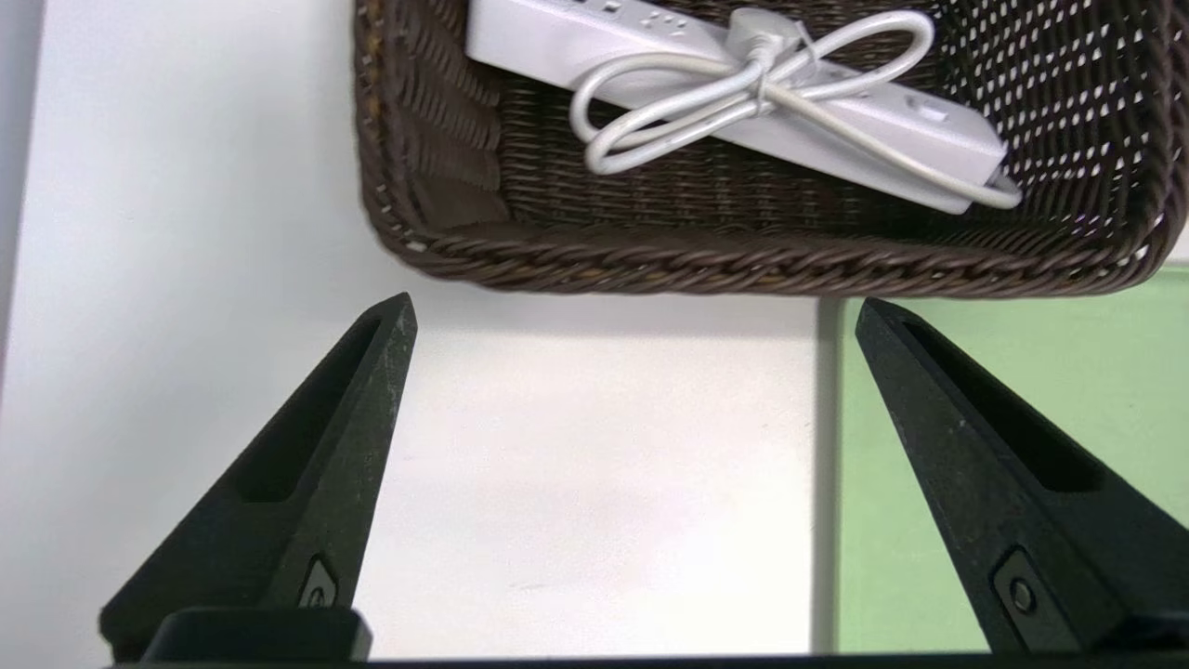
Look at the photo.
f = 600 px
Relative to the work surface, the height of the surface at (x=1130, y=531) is 23.7 cm.
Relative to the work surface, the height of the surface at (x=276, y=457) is 22.6 cm.
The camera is 30.8 cm above the work surface.
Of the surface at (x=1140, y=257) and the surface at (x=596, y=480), the surface at (x=1140, y=257) is higher.
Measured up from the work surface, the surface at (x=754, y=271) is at 9.9 cm.
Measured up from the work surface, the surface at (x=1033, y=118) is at 5.7 cm.
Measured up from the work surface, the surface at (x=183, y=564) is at 24.1 cm.
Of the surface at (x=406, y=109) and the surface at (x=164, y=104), the surface at (x=164, y=104) is lower.
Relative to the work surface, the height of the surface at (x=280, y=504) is 23.3 cm.
